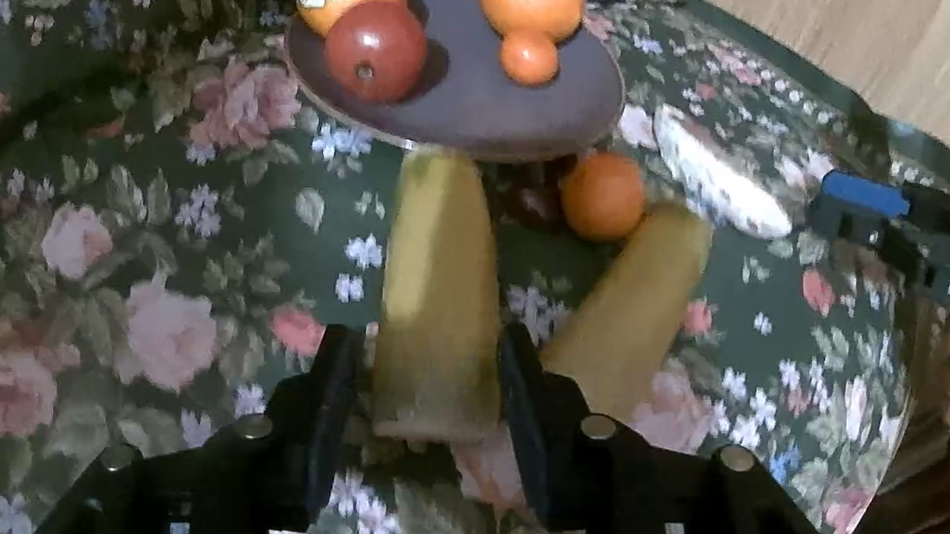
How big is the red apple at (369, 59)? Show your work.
Real size ≈ 4.7 cm
Endpoints: (344, 86), (414, 15)
Apparent size = sqrt((414 - 344)^2 + (86 - 15)^2) = 100 px
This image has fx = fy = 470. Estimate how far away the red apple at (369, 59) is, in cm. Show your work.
Depth = focal length * real size / apparent size = 470 * 4.7 / 100 = 22.1 cm
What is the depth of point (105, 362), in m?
0.13
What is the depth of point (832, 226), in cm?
17.1
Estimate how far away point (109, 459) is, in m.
0.06
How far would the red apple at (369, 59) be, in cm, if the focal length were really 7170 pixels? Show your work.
Depth = focal length * real size / apparent size = 7170 * 4.7 / 100 = 337.0 cm
